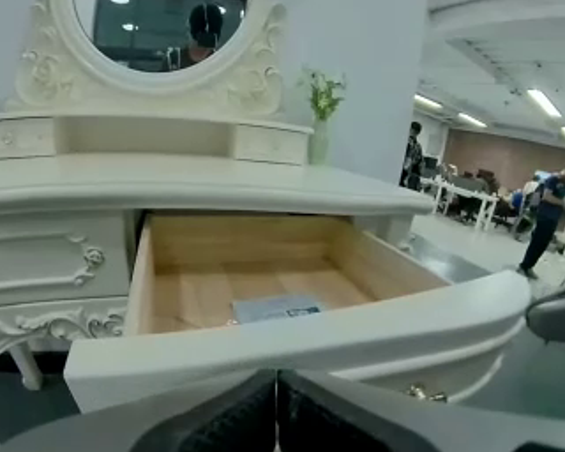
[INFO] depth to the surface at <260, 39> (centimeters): 59
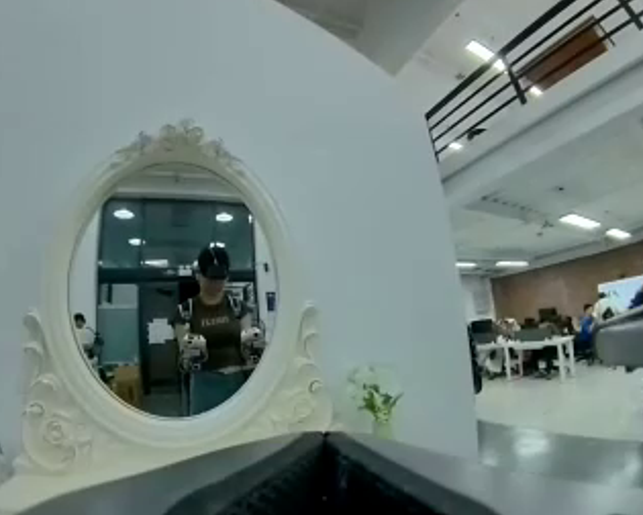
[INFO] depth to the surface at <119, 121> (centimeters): 63
